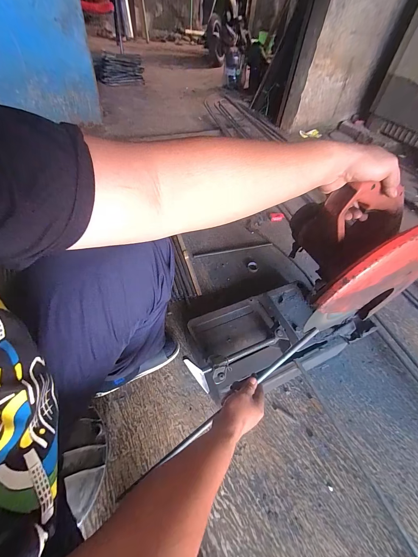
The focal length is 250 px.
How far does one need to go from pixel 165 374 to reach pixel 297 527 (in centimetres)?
43.7

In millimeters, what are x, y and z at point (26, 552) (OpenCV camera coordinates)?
(-111, 166, 150)

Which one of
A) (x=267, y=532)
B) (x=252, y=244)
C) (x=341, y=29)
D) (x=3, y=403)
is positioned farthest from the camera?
(x=341, y=29)

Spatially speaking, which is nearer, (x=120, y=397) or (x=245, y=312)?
(x=120, y=397)

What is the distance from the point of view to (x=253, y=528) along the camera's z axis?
1.713ft

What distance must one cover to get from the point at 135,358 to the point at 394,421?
2.348 ft

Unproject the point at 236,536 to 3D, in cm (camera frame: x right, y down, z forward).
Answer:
(5.7, 53.3, 51.2)

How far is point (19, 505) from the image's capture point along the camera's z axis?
18.0 centimetres

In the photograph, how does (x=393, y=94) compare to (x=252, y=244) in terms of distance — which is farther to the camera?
(x=393, y=94)

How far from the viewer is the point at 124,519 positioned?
260 millimetres

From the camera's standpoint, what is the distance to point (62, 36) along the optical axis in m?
1.09

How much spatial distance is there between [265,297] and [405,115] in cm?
171.2

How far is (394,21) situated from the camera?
1440 mm

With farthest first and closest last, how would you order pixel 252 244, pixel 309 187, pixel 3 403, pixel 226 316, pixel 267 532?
pixel 252 244, pixel 226 316, pixel 267 532, pixel 309 187, pixel 3 403

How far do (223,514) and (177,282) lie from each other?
0.60m

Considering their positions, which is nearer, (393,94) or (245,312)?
(245,312)

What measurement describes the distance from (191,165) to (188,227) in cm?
7.0

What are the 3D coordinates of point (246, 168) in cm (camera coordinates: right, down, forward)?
(4.0, -11.5, 25.9)

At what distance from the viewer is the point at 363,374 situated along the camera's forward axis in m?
0.75

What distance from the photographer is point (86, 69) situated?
4.069 feet

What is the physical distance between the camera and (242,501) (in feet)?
1.79

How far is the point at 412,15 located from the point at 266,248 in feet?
5.53

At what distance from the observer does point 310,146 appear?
0.29 m
